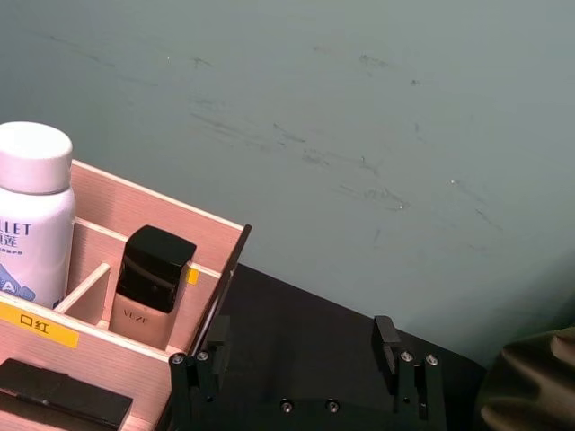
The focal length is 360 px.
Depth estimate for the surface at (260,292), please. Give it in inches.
17.3 in
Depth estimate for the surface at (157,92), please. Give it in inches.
16.3 in
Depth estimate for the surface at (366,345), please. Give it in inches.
17.0 in
